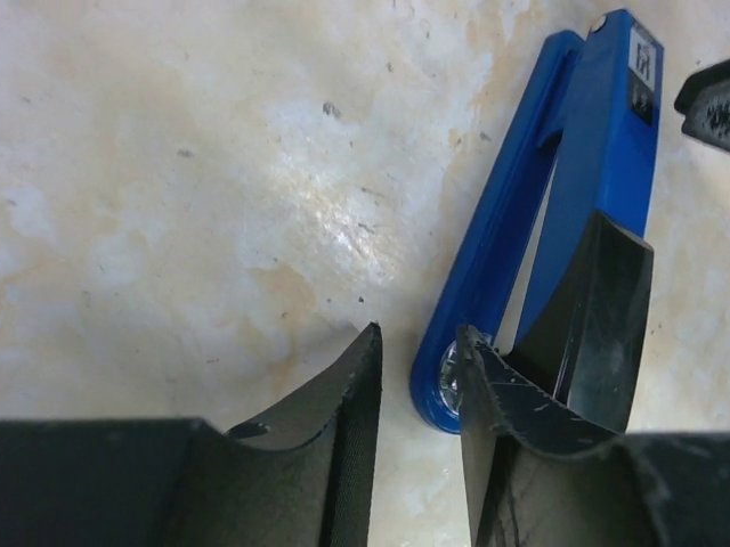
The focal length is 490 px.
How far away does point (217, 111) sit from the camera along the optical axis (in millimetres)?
143

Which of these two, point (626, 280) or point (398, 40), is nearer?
point (626, 280)

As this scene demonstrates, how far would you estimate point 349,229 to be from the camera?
0.157 m

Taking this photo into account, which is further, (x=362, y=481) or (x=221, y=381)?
(x=221, y=381)

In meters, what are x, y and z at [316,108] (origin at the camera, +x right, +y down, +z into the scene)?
(-0.014, -0.050, 0.152)

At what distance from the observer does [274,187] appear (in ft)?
0.487

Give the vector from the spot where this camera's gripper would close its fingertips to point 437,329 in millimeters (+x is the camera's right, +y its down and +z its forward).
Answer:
(7, -1, 14)

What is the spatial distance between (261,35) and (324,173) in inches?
1.69

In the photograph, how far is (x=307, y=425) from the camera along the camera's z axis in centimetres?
7.7

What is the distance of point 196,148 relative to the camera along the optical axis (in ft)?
0.463

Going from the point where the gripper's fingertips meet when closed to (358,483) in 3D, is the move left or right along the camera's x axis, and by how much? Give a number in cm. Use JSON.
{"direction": "left", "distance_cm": 1.8}

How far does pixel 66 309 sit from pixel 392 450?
0.336ft

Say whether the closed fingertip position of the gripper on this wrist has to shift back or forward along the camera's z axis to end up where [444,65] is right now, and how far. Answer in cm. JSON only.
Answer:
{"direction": "forward", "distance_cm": 1.9}

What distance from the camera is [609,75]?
146mm

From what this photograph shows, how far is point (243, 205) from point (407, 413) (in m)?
0.085

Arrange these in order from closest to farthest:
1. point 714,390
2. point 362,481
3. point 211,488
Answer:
point 211,488
point 362,481
point 714,390

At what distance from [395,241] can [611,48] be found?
0.308 feet

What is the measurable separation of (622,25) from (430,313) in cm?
11.4

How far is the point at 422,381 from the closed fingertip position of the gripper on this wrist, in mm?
20

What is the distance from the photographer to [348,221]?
15.6 centimetres

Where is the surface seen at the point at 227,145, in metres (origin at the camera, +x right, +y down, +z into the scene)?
(-0.038, -0.036, 0.144)

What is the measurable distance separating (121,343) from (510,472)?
11.0 centimetres

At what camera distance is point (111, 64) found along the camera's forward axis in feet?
0.439

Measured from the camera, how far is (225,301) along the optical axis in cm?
14.5

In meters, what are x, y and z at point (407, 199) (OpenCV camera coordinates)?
(0.015, -0.024, 0.163)

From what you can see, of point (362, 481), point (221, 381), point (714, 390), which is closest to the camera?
point (362, 481)

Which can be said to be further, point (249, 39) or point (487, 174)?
point (487, 174)
